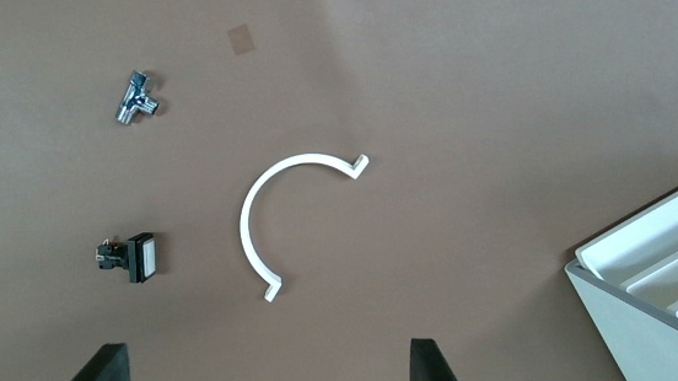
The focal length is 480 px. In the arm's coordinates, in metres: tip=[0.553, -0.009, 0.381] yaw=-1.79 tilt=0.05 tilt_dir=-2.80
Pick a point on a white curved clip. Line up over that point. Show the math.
White curved clip: at (354, 168)
Spot straight below the gripper: (284, 181)
Error right in the picture ≈ 0.079 m
Error up in the picture ≈ 0.014 m
Picture right, in the arm's axes = (cos(yaw), sin(yaw)) = (cos(-1.79), sin(-1.79)) = (-0.217, -0.976)
Picture up, in the arm's axes = (-sin(yaw), cos(yaw)) = (0.976, -0.217)
Move = error right * picture right + error up * picture up = 0.079 * (-0.217, -0.976) + 0.014 * (0.976, -0.217) = (-0.003, -0.080) m
Goal = tip + move = (0.553, -0.009) + (-0.003, -0.080) = (0.550, -0.089) m
Distance to move = sqrt((-0.003)^2 + (-0.080)^2) = 0.080 m
Lined up already (within 0.02 m)? 0.080 >= 0.02, so no
